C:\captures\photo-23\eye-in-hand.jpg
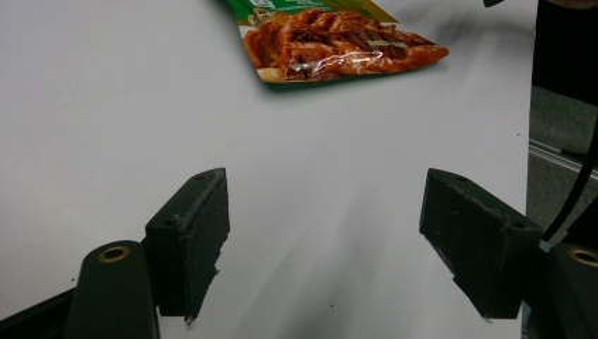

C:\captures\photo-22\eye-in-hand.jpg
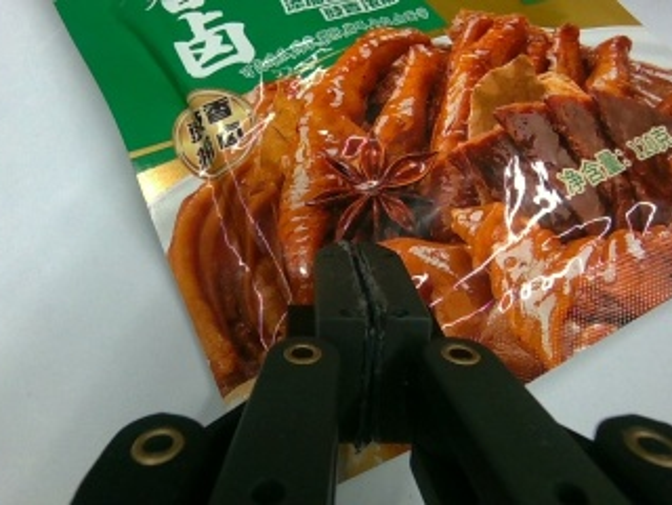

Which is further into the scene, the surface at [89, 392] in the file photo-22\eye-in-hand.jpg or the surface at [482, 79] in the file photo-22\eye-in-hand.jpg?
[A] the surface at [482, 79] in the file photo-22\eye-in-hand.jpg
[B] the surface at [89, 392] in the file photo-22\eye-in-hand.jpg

A

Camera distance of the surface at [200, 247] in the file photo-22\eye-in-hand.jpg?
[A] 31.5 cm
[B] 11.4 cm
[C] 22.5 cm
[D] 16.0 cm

B

